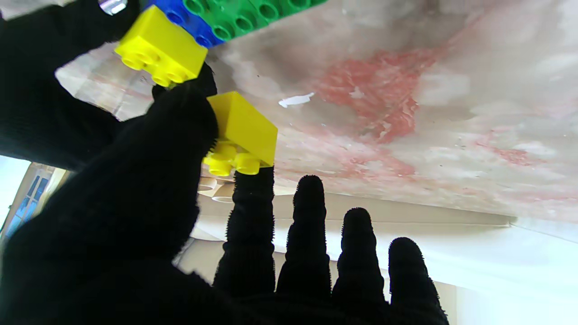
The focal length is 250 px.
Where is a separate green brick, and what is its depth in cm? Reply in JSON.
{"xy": [231, 16], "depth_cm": 11.0}
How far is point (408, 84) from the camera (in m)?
0.156
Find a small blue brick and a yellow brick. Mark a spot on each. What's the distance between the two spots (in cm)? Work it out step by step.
Small blue brick: at (179, 14), depth ≈ 11.8 cm
Yellow brick: at (157, 48), depth ≈ 12.2 cm
Gap across the image ≈ 2.0 cm
Depth gap = 12.2 - 11.8 = 0.4 cm
Distance = sqrt(gap across the image^2 + depth gap^2) = sqrt(2.0^2 + 0.4^2) = 2.0 cm
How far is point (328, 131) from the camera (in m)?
0.250
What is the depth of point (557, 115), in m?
0.149
